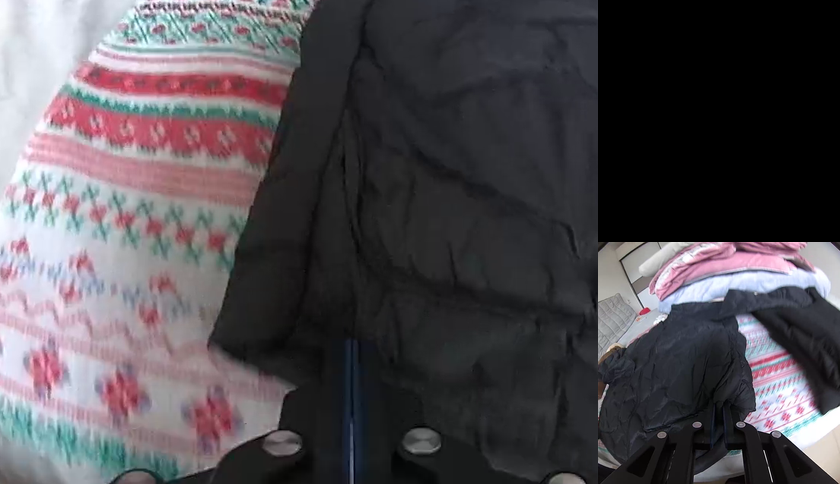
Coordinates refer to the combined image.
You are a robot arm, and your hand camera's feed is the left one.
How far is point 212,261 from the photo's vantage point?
0.146 m

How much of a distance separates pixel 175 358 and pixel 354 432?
7.1 cm

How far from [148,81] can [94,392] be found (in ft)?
0.416

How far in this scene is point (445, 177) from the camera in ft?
0.464

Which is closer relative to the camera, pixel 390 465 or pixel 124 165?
pixel 390 465

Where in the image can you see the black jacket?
(596,152)

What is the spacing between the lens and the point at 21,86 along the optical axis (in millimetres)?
193

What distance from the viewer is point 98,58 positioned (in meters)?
0.196

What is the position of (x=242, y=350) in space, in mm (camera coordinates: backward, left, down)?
(-130, 16, 31)

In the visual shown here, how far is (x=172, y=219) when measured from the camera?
0.154 m

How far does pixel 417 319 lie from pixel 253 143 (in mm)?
86

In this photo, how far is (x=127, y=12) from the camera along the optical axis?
0.213 m

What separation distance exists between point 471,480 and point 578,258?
0.090 m

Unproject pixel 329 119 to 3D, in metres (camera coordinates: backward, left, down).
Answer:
(-0.152, -0.010, -0.041)

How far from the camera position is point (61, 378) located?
0.427ft

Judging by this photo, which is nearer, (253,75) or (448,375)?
(448,375)

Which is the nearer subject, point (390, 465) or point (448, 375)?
point (390, 465)

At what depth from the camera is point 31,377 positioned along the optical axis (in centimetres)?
13.0
